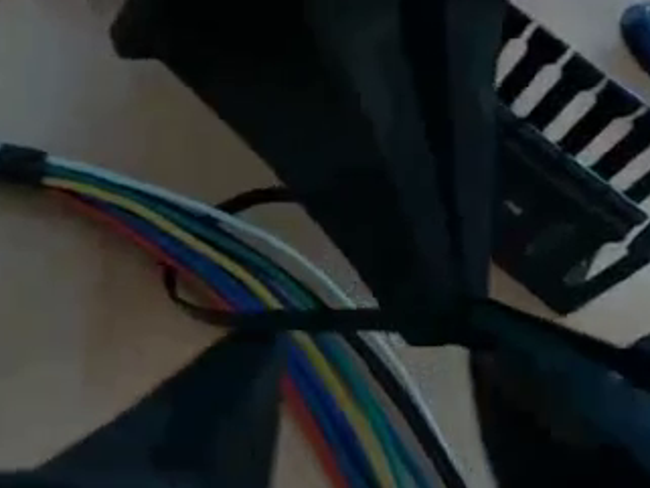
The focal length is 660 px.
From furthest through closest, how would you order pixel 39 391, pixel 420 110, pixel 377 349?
pixel 377 349 → pixel 39 391 → pixel 420 110

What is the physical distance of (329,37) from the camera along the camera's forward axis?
101 millimetres

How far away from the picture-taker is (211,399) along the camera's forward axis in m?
0.07

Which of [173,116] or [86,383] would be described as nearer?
[86,383]

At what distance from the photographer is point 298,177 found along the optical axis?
12.0 centimetres

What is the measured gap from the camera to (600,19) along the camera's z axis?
0.32 metres

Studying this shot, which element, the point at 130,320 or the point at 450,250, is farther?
the point at 130,320

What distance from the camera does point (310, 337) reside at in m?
0.18

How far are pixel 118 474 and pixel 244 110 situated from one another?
8.0 cm

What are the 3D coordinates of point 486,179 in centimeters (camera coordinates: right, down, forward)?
(3.0, -1.2, 12.3)

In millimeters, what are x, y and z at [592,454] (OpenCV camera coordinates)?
(28, 22, 71)

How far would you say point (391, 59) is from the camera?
0.358 feet

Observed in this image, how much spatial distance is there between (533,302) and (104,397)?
5.43 inches

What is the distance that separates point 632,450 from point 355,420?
116 millimetres

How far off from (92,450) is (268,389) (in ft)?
0.13

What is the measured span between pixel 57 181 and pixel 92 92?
0.127ft

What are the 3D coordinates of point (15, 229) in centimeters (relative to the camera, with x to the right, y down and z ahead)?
(-8.2, -0.4, 17.0)

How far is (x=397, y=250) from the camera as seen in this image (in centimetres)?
11.9

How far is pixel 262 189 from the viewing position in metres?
0.20

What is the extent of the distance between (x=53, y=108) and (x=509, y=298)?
154 millimetres

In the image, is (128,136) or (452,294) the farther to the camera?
(128,136)

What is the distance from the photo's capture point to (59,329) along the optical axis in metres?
0.16

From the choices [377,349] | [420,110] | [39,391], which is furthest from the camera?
[377,349]
